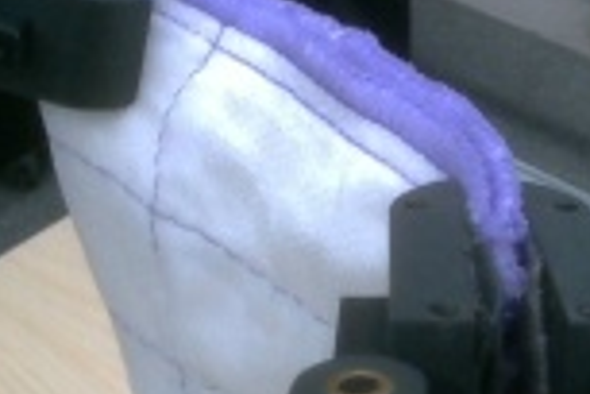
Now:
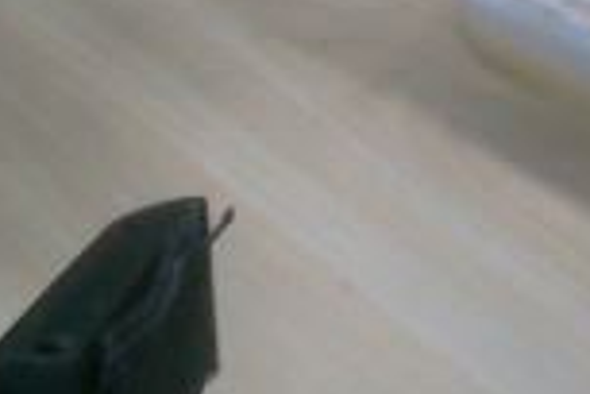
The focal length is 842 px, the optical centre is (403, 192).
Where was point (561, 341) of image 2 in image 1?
out of view
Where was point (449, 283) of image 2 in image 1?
out of view
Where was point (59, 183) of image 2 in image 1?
out of view
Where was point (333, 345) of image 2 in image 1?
out of view
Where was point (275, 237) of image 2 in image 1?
out of view
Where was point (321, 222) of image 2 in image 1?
out of view
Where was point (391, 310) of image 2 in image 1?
out of view
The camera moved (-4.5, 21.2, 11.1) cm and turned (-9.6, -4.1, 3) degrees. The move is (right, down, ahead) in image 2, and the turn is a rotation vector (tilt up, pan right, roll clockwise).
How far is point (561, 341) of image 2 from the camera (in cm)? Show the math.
In image 1: out of view, so can't triangulate
Estimated depth ≈ 21.6 cm
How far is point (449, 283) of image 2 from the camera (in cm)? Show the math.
In image 1: out of view, so can't triangulate
Estimated depth ≈ 23.1 cm
